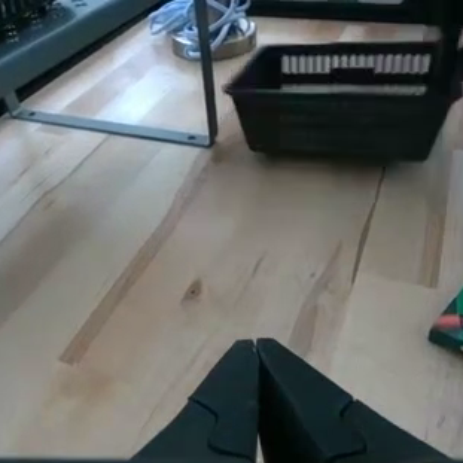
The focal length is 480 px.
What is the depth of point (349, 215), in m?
0.319
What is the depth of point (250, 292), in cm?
27.7
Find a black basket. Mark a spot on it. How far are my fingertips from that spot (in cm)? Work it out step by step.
Where the fingertips would meet: pixel (257, 358), depth ≈ 11.0 cm
Black basket: pixel (343, 99), depth ≈ 31.6 cm
Ahead = object depth − fingertip depth = 31.6 − 11.0 = 20.6 cm
Right of the fingertips ≈ 7.6 cm
Down from the fingertips ≈ -13.4 cm
Distance = √(ahead² + right² + down²) = √(20.6² + 7.6² + (-13.4)²) = 25.7 cm
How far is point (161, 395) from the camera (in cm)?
23.2
